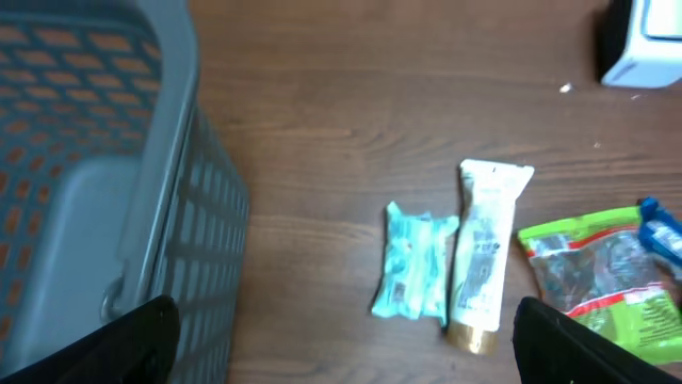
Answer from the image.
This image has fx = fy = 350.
The remaining forward travel before the fingers are even with the teal packet at (x=410, y=298) is 21.4cm.
The grey plastic lattice basket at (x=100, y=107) lies ahead of the gripper tips, along the gripper axis, by 23.0cm.
The horizontal offset in the image from the tool tip to the grey plastic lattice basket is 21.0cm left.
To line the gripper up with the teal packet at (x=410, y=298), it needs to move 7.4cm right.
